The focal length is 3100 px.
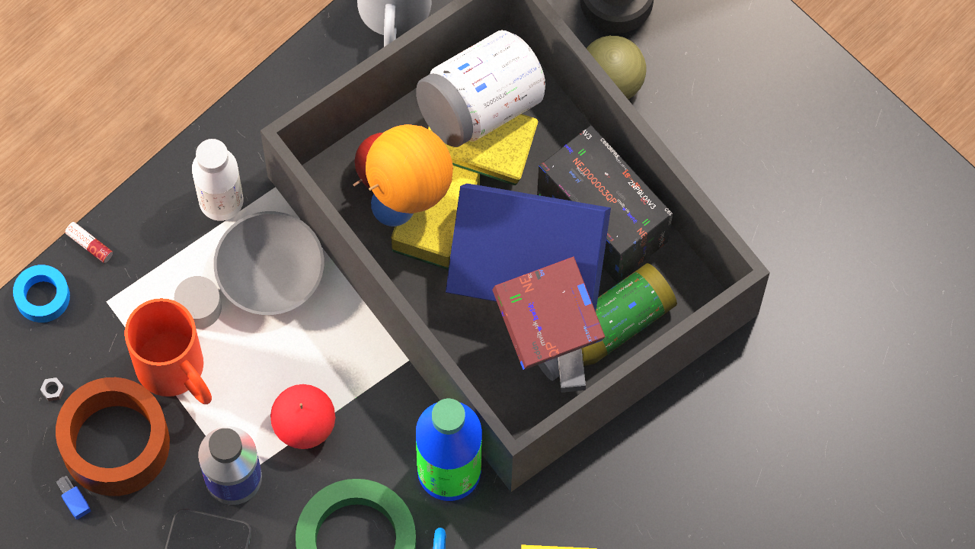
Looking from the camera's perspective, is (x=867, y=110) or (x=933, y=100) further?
(x=933, y=100)

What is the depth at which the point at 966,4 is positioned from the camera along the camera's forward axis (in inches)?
160.16

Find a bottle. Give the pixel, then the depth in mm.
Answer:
(217, 181), 2950 mm

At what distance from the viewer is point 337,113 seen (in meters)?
3.002

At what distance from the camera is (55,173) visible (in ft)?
13.053

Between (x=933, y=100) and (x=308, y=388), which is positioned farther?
(x=933, y=100)

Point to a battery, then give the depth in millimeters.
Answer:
(88, 242), 3014 millimeters

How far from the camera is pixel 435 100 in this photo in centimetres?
294.1

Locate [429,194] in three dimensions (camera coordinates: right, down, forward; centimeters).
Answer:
(-5.4, -7.5, 290.1)

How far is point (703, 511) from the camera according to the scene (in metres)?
2.941

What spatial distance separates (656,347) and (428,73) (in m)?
0.398

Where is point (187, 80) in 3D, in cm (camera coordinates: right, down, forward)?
(-38.9, -25.2, 402.4)

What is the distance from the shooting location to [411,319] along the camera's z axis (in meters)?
2.878

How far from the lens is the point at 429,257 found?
3002 millimetres

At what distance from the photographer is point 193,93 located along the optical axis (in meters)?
4.018

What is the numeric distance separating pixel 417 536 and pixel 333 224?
0.305m

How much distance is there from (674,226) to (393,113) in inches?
11.85

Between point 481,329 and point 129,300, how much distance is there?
34.2cm
